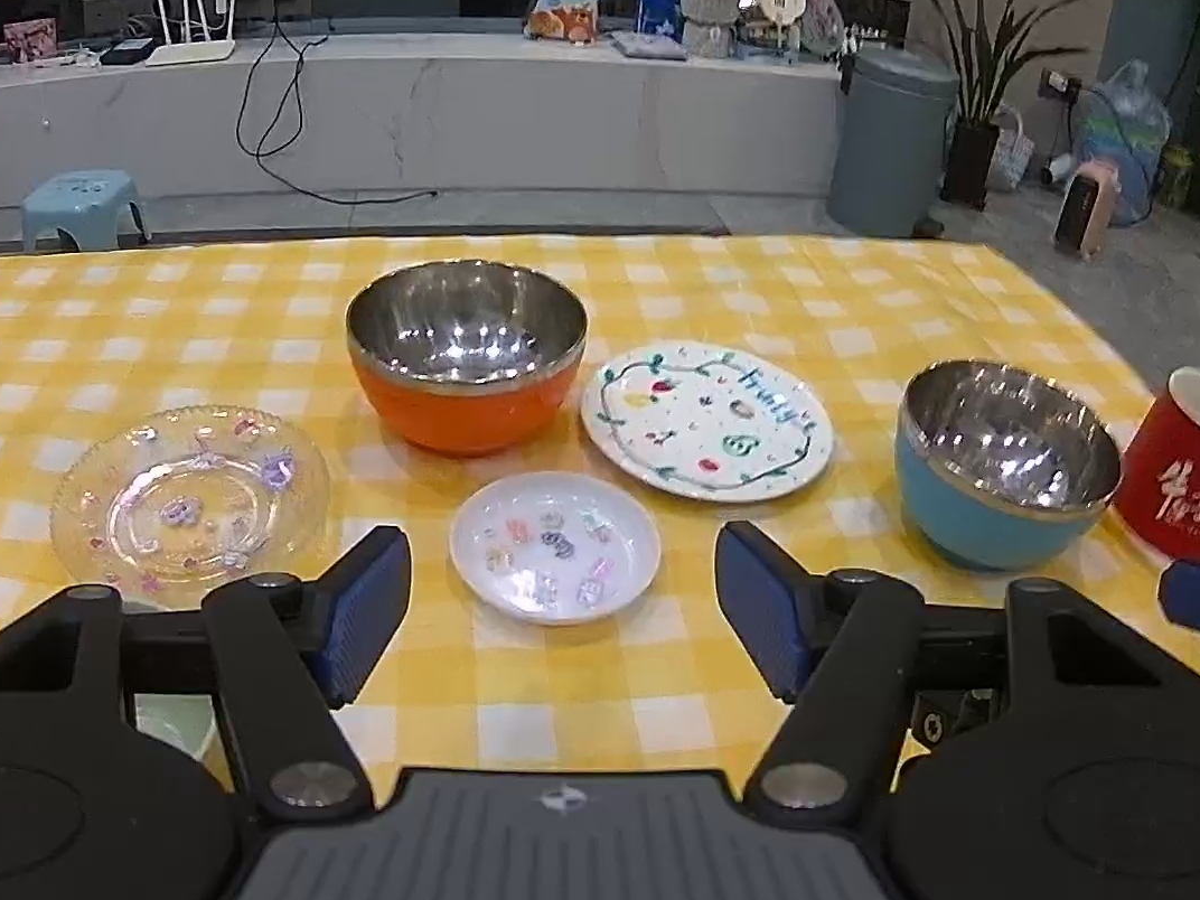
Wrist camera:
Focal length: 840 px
**Question:** 20 centimetres of clearance, enough for the white plate at x=547, y=546? Yes or no?
**Answer:** Yes

**Question:** The white plate at x=547, y=546 — depth?
**Answer:** Roughly 38.3 centimetres.

